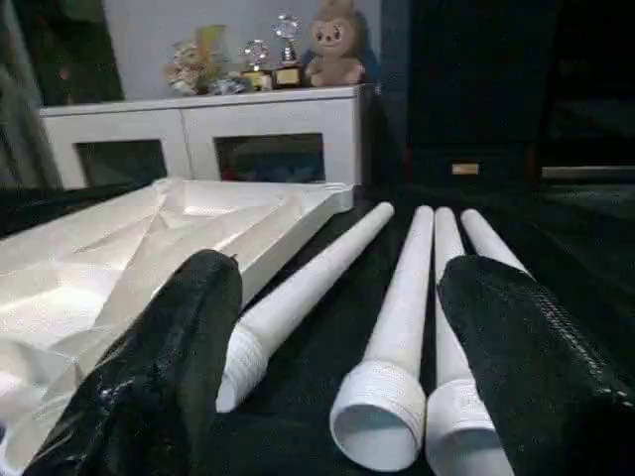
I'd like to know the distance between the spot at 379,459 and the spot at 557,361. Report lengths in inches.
Around 6.3 inches.
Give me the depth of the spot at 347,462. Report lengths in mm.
The camera is 199 millimeters from the spot at 347,462.
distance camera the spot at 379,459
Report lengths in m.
Its depth is about 0.195 meters.
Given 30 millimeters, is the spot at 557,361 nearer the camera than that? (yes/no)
No
